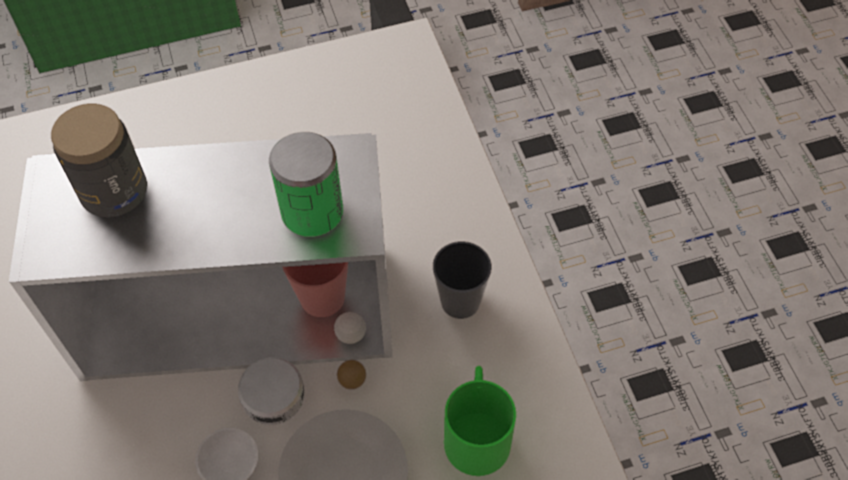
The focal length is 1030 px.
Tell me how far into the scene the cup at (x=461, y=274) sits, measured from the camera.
Roughly 1.44 metres.
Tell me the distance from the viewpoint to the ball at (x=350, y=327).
Roughly 1.37 metres.
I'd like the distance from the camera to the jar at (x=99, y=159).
Roughly 1.12 metres.
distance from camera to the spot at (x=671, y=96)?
Roughly 2.84 metres.
